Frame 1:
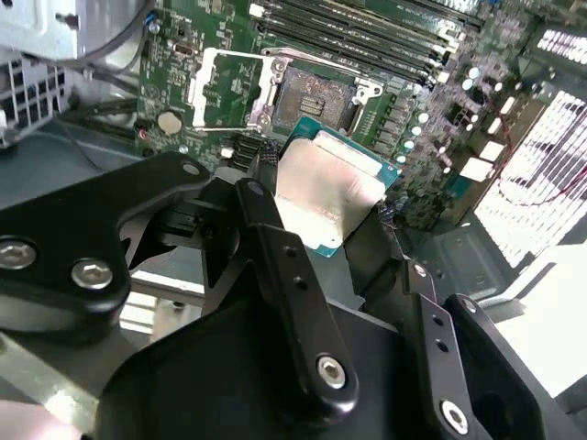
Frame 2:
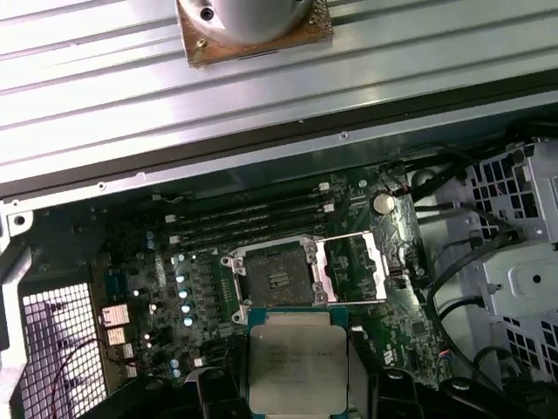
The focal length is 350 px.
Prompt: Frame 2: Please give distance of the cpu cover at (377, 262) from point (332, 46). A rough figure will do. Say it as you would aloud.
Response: Twenty-four centimetres.

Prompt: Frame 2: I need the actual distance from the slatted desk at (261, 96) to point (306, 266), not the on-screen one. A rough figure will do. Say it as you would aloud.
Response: Eighteen centimetres.

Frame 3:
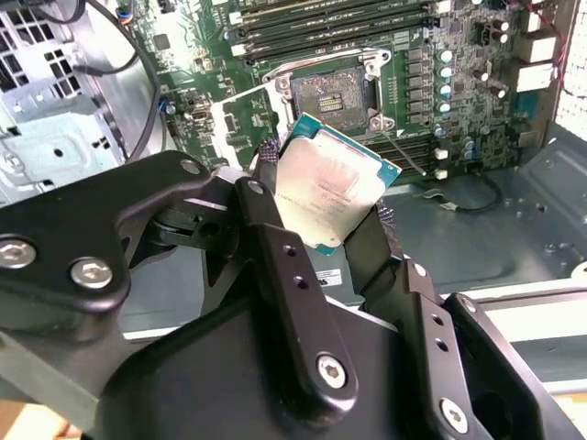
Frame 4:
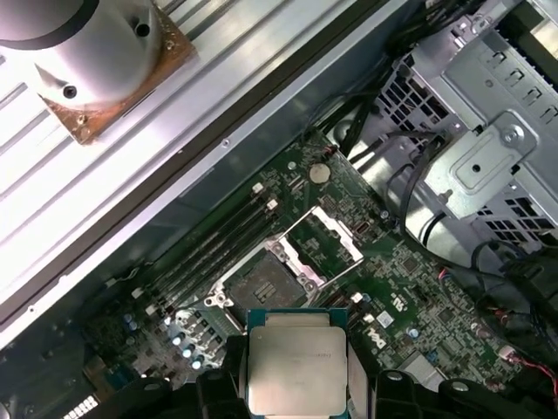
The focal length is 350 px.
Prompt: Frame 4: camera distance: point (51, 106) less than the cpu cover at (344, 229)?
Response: No.

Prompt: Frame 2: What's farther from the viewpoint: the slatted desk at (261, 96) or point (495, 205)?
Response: The slatted desk at (261, 96).

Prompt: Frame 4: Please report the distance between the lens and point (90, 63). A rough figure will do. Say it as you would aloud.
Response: Thirty centimetres.

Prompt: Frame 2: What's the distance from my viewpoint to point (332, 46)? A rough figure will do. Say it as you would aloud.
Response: Thirty-seven centimetres.

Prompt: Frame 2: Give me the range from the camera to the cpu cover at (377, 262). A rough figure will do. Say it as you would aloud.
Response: Twenty-nine centimetres.

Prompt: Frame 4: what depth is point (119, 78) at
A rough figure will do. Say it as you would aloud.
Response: Thirty-three centimetres.

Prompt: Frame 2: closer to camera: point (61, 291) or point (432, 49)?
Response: Point (61, 291).

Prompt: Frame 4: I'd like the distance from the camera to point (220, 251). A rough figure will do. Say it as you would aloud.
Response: Thirty-three centimetres.

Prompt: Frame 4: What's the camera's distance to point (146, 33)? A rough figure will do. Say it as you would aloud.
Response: Thirty-four centimetres.

